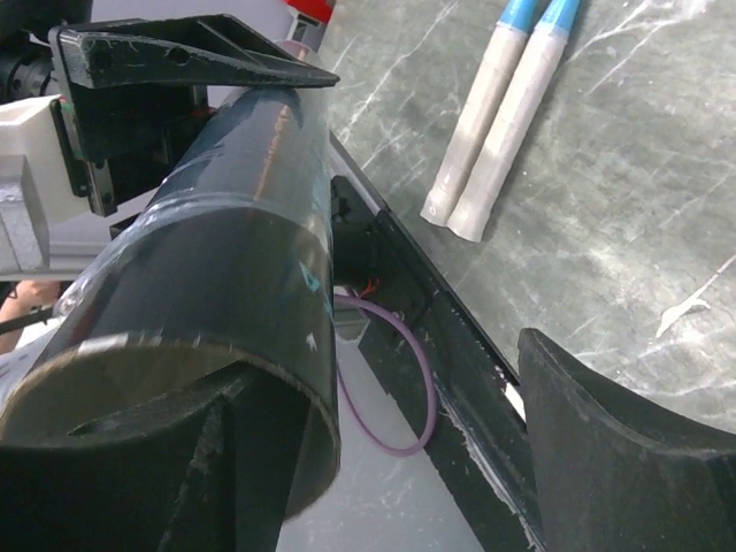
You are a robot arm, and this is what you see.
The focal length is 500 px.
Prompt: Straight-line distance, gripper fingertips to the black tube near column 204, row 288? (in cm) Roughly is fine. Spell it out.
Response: seven centimetres

